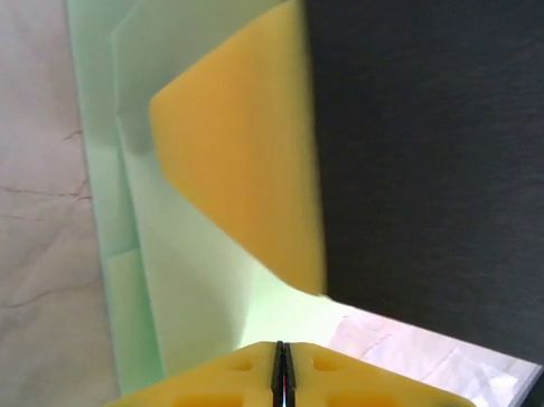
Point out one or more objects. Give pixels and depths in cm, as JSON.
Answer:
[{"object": "paper", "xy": [208, 297], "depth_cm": 10.2}, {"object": "desk", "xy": [7, 208], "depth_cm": 7.1}]

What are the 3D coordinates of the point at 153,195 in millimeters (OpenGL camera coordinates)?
(-23, 2, -88)

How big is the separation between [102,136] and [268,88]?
43 millimetres

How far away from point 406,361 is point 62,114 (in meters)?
0.155

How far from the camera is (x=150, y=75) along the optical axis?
0.270ft

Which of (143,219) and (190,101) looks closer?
(190,101)

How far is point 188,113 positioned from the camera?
2.51 inches

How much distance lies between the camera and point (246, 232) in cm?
6.0

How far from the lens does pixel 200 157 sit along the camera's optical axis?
65mm

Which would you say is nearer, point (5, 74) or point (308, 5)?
point (308, 5)

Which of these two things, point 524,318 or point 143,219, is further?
point 143,219

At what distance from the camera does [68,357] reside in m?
0.083

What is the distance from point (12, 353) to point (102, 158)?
37 mm

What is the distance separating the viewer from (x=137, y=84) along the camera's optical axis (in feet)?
0.266

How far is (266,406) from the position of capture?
6.5 cm

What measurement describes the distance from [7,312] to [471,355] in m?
0.213

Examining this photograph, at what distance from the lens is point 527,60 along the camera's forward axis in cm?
4.0

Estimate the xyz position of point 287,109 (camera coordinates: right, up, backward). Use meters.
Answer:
(0.002, 0.010, -0.048)
